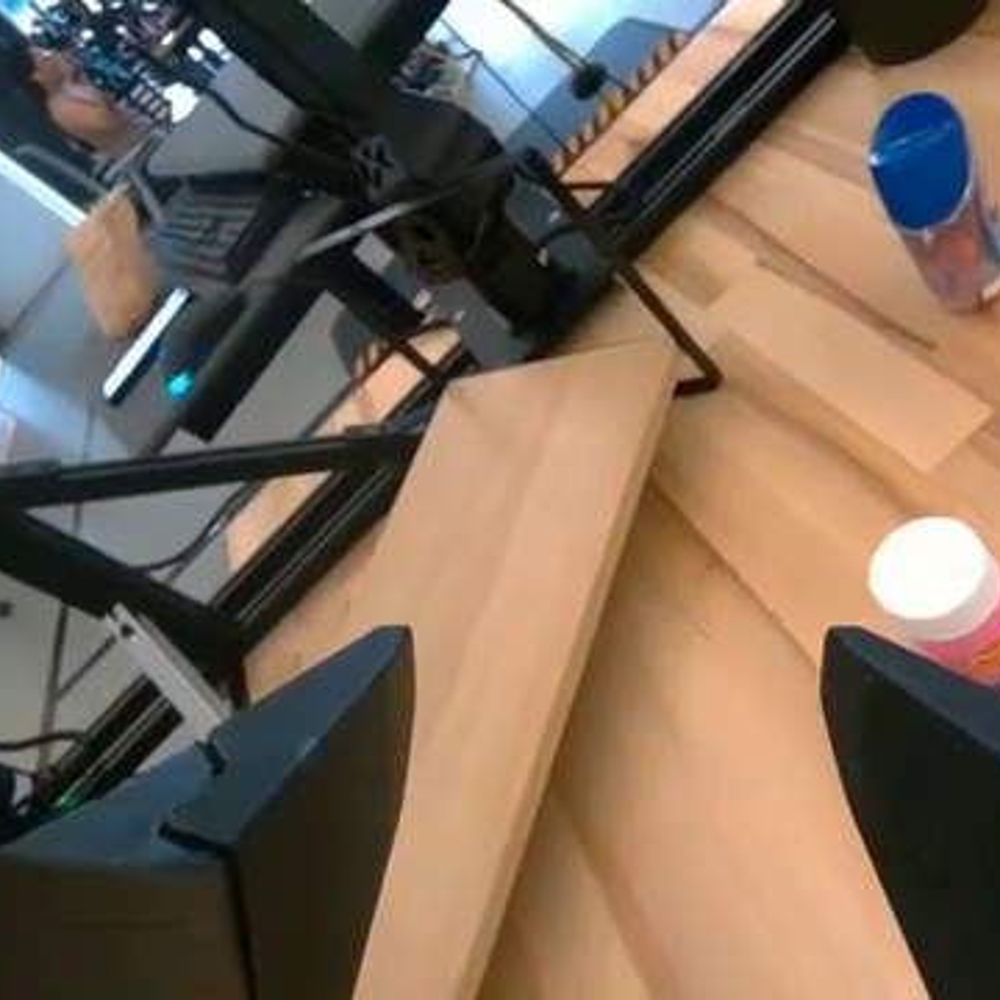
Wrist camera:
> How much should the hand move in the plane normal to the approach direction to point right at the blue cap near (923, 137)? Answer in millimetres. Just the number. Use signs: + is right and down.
[152, -68]
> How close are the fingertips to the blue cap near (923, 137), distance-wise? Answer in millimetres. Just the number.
362
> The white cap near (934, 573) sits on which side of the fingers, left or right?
right
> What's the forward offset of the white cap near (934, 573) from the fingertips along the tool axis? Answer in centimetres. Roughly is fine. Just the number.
17
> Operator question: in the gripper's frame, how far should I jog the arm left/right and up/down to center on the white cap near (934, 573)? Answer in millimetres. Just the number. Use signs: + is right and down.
[116, 68]
